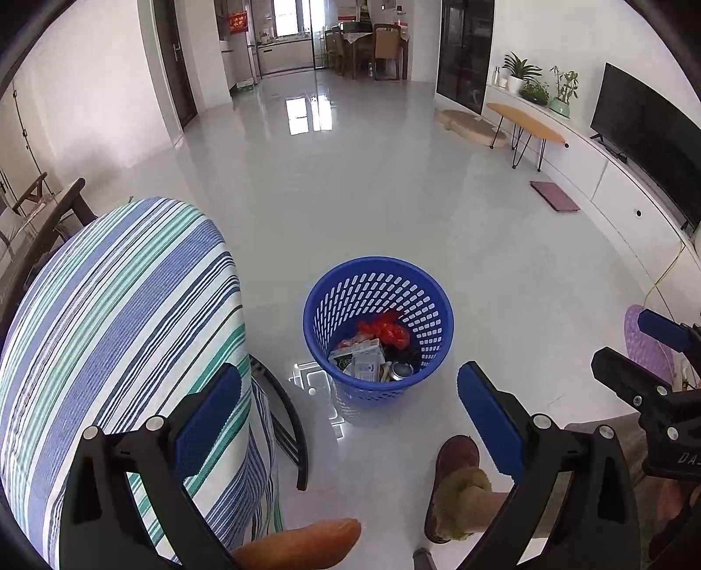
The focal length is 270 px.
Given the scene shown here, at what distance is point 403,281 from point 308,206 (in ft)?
2.275

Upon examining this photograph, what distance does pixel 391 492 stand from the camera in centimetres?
48.0

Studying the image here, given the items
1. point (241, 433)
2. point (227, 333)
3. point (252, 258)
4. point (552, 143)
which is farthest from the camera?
point (552, 143)

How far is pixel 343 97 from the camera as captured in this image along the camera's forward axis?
2.233 m

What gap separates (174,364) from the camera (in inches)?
6.81

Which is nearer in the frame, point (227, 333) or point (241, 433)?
point (241, 433)

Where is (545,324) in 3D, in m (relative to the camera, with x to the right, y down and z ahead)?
(0.637, 0.099, 0.703)

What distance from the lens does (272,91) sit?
2705 millimetres

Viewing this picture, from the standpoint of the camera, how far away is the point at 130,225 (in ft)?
0.967

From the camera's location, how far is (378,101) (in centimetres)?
207.6

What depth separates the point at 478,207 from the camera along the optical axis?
1.043 m

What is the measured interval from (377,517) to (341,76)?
461.2 cm

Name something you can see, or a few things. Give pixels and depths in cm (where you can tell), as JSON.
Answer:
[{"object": "blue perforated waste basket", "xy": [379, 327], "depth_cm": 61.4}, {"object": "small metal can", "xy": [402, 371]}, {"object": "dark television", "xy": [649, 140]}, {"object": "small wooden side table", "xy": [526, 123], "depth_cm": 107.6}, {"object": "glossy grey floor", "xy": [373, 184], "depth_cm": 115.1}]

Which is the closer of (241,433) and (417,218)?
(241,433)

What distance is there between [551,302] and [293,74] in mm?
5123

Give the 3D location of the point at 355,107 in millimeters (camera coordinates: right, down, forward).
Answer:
(53, -1639, 1955)

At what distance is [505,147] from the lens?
57.53 inches

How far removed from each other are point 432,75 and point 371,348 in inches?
157.85
